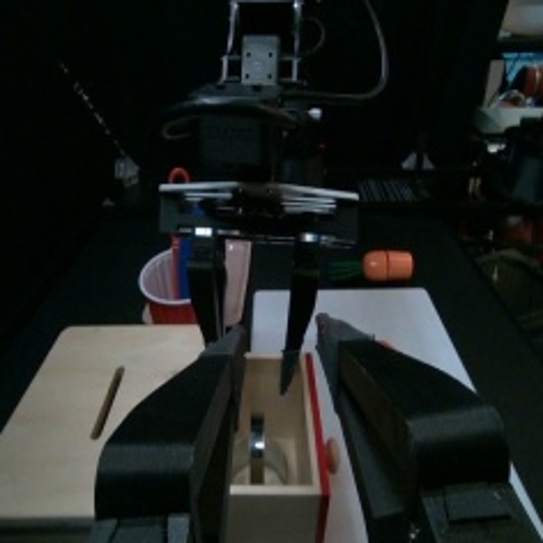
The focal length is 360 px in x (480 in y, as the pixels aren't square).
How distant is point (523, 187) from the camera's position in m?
0.66

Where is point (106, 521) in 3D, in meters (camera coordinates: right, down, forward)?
(-0.032, 0.036, 0.069)

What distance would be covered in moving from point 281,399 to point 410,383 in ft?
0.79

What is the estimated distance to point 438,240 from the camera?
601 millimetres

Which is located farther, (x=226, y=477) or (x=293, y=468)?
(x=293, y=468)

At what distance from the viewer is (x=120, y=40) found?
0.74 m

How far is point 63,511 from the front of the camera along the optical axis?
213 millimetres

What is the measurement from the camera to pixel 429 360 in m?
0.42

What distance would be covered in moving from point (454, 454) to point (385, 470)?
1.54 inches

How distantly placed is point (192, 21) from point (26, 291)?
1.617ft

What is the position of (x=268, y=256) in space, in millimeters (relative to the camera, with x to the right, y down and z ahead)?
(-6, -18, 586)

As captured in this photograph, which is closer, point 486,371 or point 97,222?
point 486,371

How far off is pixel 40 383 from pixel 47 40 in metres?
0.49

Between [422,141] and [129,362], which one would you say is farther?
[422,141]

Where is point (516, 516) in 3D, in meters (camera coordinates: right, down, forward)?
(0.046, 0.034, 0.066)

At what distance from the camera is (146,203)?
0.74 meters

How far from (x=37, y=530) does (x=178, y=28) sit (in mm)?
715

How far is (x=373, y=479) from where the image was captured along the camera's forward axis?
105mm

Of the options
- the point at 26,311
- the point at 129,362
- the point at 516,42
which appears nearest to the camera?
the point at 129,362

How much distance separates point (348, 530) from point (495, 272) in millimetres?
719

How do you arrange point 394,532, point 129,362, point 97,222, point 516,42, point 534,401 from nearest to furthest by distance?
1. point 394,532
2. point 129,362
3. point 534,401
4. point 97,222
5. point 516,42

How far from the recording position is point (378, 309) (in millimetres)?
486

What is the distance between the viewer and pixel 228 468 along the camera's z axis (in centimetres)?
11.1
